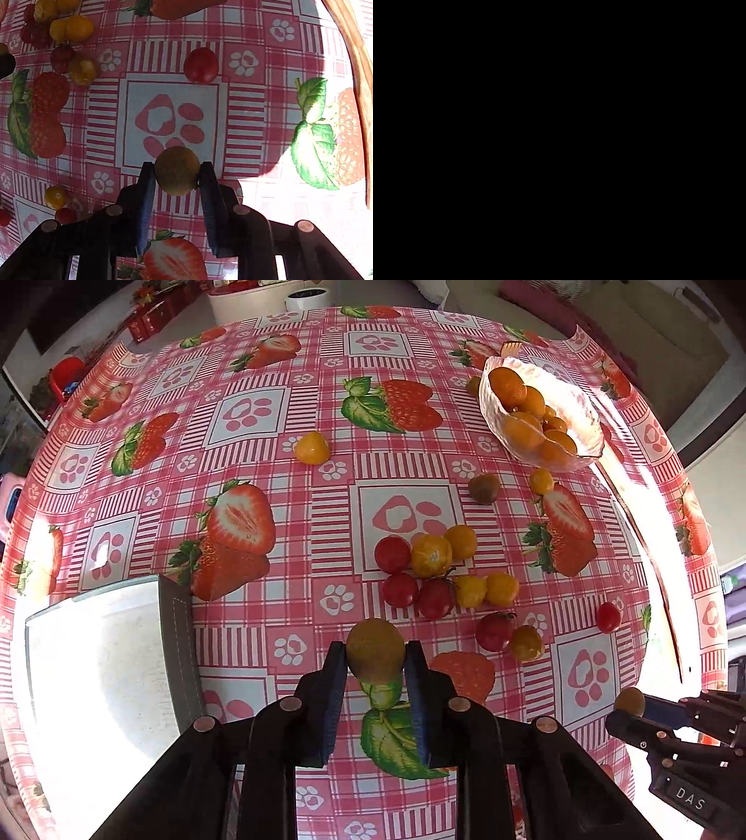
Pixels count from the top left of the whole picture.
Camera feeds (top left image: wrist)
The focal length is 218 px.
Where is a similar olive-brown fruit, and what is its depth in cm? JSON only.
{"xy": [177, 166], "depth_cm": 11.1}
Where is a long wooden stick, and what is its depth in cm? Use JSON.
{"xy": [340, 14], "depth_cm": 12.2}
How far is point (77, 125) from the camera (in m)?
0.160
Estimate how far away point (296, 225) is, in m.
0.063
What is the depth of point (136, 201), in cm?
8.3
